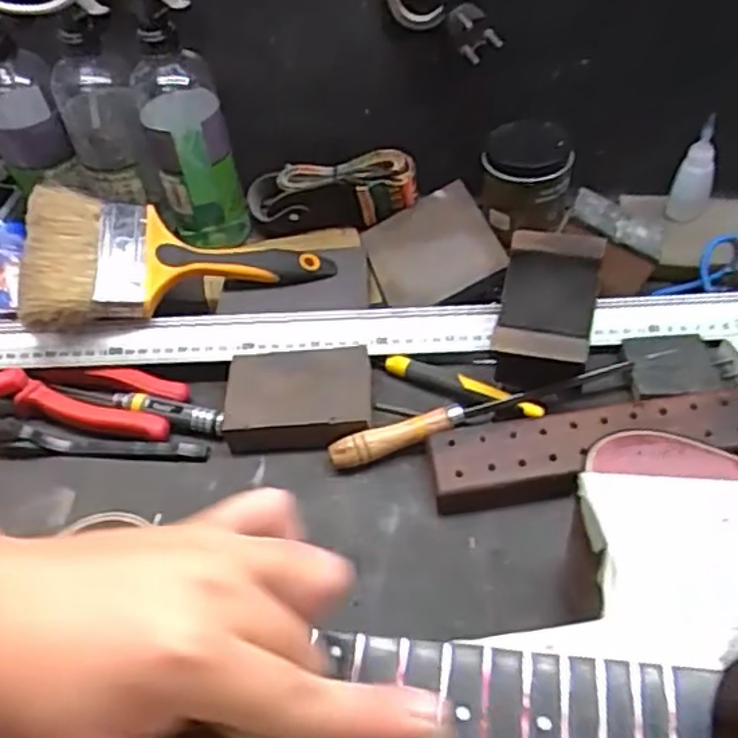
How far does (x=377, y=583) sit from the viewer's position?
0.456 metres

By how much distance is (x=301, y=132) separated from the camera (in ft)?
2.227

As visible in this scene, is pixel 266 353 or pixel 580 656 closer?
pixel 580 656

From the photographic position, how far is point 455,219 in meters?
0.622

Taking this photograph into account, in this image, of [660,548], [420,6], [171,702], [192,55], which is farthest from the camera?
[192,55]

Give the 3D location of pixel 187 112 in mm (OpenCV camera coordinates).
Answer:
(-148, -209, 618)

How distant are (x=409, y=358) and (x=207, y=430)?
0.154 metres

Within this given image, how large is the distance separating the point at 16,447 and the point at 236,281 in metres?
0.204

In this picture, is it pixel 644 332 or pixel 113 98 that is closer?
pixel 644 332

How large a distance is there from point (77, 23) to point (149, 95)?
0.230 feet

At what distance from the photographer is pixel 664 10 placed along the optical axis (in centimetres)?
53.4

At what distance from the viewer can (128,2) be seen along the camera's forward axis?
54.6 centimetres

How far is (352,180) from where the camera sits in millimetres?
647

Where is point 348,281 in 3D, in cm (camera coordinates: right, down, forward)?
(-1.7, -7.2, 62.4)

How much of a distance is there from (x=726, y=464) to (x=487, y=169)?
0.327 metres

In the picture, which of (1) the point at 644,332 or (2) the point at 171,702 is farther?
(1) the point at 644,332

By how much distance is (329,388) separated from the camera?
528 millimetres

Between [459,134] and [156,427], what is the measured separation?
35.2cm

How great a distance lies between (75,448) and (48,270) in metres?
0.131

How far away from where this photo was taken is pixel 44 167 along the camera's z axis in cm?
64.7

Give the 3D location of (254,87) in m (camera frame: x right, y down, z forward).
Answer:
(-0.096, -0.235, 0.636)

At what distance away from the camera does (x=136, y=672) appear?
0.781 ft

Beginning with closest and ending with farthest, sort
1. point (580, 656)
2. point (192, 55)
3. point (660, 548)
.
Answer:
1. point (580, 656)
2. point (660, 548)
3. point (192, 55)
